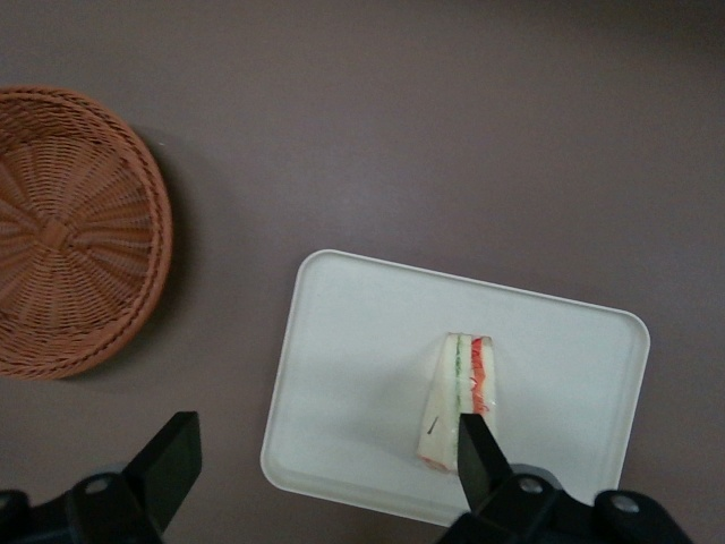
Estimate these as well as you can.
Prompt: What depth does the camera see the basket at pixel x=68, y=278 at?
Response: 0.477 metres.

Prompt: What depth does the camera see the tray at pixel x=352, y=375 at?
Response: 0.479 metres.

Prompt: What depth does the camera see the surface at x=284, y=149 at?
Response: 0.482 metres.

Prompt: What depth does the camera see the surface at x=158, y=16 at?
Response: 0.485 metres.

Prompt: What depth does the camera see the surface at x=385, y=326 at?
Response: 0.478 metres.

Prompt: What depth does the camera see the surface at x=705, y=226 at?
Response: 0.469 metres.

